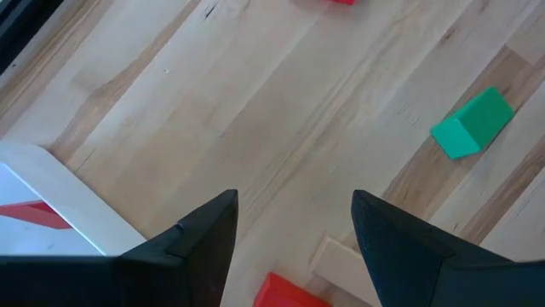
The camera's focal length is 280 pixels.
How far is it, along the gripper's heading, from the fingertips to the red block at (x=281, y=294) (m)? Leave out the unit.
0.062
How far is it, along the gripper's heading, from the fingertips to the wood block at (x=337, y=263) (m)? Leave out the unit.
0.087
How far is it, along the gripper's heading, from the fingertips to the green block at (x=468, y=129) (m)? Leave out the unit.
0.105
Looking at the image, is the wood block at (x=337, y=263) situated on the gripper's left or right?
right
